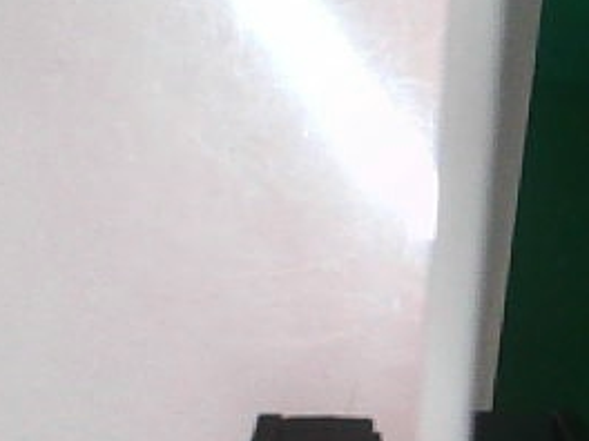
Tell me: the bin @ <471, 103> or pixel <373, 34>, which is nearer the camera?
bin @ <471, 103>

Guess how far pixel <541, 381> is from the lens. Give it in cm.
25.7

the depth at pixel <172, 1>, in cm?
22.6

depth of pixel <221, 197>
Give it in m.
0.228

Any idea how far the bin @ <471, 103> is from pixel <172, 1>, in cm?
14.2

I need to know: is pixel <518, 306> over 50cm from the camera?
no

